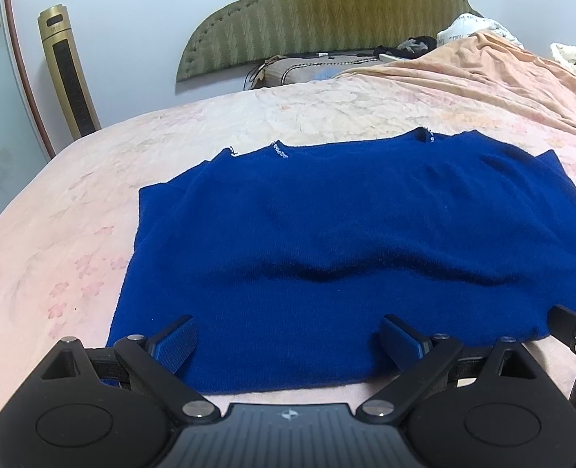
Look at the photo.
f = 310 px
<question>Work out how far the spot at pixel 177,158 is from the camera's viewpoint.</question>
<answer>Relative to the camera, the spot at pixel 177,158 sits at a depth of 15.1 inches.</answer>
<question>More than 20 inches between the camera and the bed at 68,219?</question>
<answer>nope</answer>
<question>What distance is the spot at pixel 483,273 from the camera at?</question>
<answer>From where the picture was taken, the spot at pixel 483,273 is about 6.6 inches away.</answer>
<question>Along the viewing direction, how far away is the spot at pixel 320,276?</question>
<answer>The distance from the camera to the spot at pixel 320,276 is 7.4 inches.</answer>
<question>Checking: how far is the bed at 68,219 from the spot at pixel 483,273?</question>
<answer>The segment joining the bed at 68,219 and the spot at pixel 483,273 has a length of 16.8 inches.</answer>
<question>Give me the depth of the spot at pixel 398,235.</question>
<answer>The depth of the spot at pixel 398,235 is 7.6 inches.</answer>
